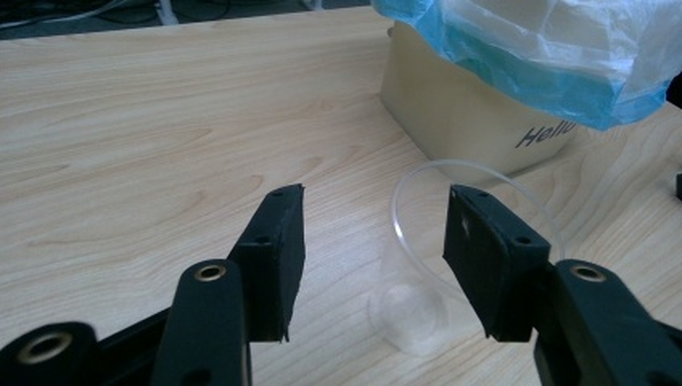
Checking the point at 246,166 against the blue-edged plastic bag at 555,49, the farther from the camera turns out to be the point at 246,166.
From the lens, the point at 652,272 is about 0.259m away.
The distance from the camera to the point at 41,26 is 1.421m.
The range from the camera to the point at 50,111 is 0.266m.
